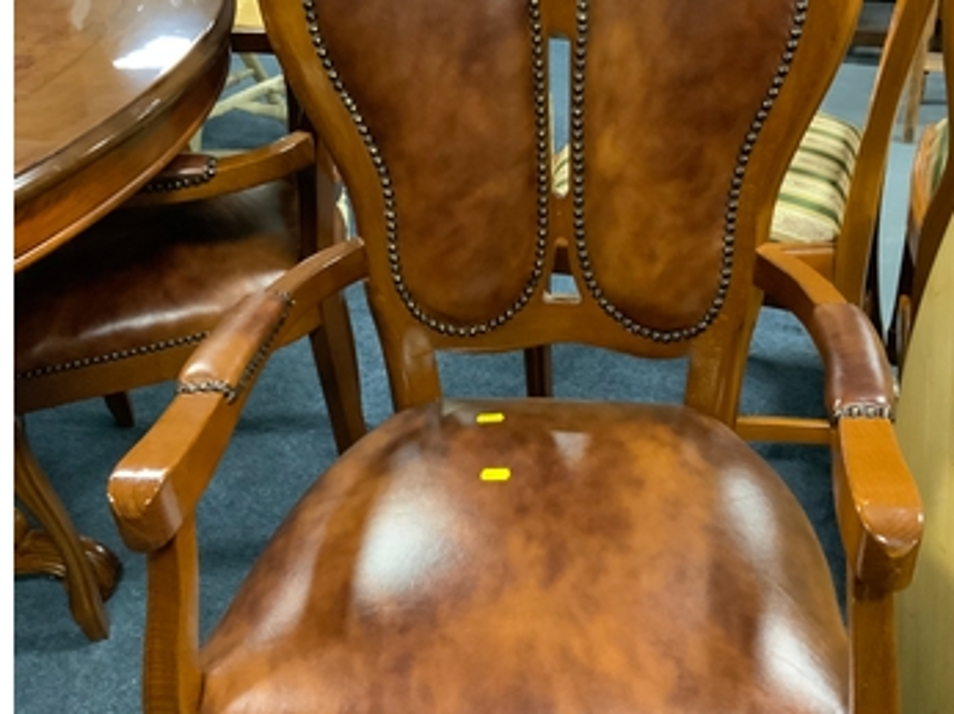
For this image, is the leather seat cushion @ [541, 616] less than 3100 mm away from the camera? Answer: Yes.
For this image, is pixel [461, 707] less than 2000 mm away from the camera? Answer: Yes.
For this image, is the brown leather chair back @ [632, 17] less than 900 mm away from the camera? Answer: No.
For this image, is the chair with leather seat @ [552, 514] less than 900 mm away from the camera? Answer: No.
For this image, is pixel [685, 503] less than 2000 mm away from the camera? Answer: Yes.
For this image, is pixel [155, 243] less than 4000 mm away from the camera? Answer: Yes.
